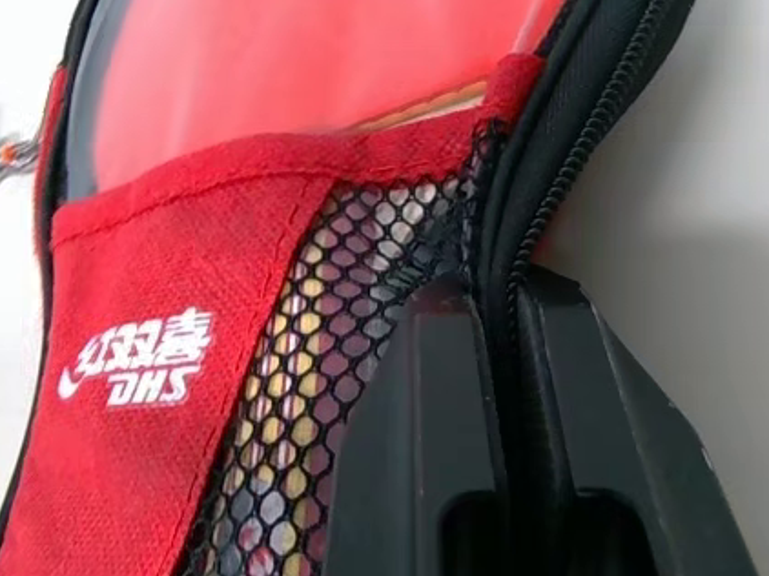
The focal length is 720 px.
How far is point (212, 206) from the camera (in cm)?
12.4
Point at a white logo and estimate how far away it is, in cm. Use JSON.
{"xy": [150, 358], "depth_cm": 12.0}
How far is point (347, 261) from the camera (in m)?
0.11
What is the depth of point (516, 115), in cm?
8.8
